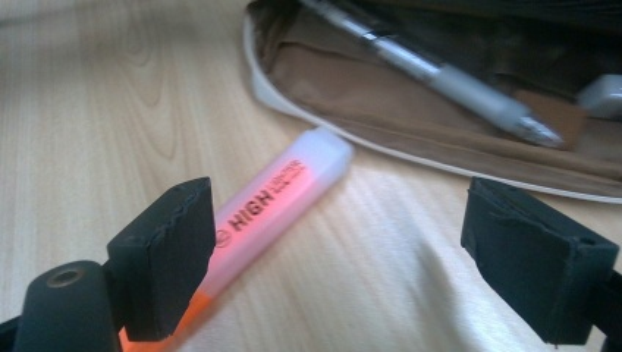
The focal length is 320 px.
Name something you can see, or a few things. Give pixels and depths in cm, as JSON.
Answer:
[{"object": "pen", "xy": [432, 69], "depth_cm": 14.6}, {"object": "orange highlighter", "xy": [275, 206], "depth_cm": 12.6}]

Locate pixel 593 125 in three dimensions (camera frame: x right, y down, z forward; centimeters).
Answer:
(11.9, -2.1, 13.3)

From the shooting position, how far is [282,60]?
17.0 centimetres

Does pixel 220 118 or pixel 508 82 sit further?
pixel 220 118

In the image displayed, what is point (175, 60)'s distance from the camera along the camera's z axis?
192mm

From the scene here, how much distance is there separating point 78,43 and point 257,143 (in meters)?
0.157

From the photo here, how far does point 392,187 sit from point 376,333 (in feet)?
0.192

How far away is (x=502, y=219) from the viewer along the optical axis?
0.248ft

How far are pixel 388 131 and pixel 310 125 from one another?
0.125ft

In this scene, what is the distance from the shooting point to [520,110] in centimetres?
12.8

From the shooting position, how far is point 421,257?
0.123 meters

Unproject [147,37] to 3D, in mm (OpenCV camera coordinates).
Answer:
(-106, -90, 205)

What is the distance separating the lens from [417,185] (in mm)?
137

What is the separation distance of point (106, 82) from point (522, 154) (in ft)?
0.727

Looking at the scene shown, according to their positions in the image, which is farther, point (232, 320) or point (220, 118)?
point (220, 118)

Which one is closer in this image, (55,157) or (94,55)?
(55,157)

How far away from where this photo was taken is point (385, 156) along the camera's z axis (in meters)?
0.146

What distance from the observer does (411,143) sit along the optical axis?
13.9 centimetres
